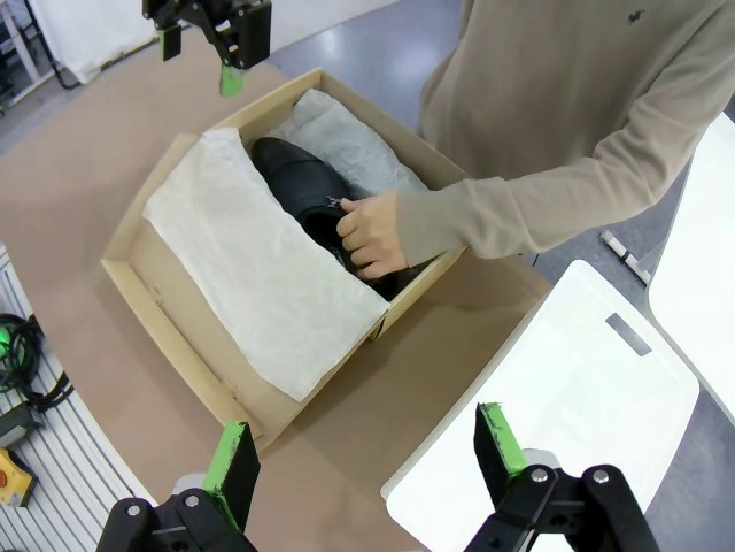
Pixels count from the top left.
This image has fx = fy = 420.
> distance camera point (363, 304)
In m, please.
around 0.417 meters
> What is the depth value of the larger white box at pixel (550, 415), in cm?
around 50.0 centimeters
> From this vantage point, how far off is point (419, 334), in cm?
around 53.6 centimeters
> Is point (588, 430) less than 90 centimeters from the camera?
yes
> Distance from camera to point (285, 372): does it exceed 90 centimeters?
no
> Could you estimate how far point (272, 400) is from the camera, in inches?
around 19.0 inches
